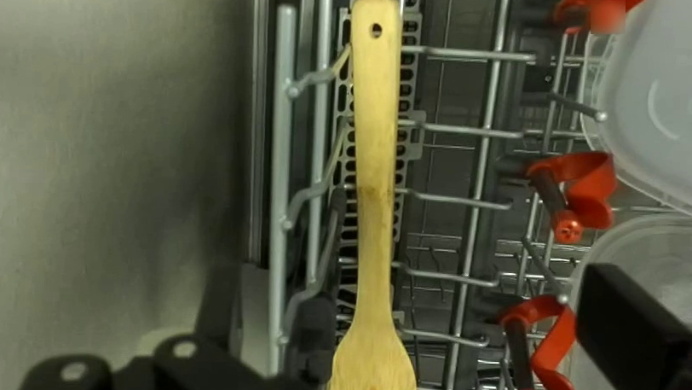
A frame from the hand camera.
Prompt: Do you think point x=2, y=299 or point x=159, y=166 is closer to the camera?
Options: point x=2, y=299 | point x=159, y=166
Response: point x=2, y=299

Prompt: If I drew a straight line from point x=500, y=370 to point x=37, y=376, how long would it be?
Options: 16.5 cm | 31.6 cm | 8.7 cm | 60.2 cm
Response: 31.6 cm

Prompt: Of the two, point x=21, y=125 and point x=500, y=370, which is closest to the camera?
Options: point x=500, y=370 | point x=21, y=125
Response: point x=21, y=125

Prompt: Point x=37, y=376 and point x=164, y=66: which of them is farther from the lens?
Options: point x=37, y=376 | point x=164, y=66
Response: point x=164, y=66

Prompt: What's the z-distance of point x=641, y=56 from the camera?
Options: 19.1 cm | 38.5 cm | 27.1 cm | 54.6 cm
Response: 27.1 cm

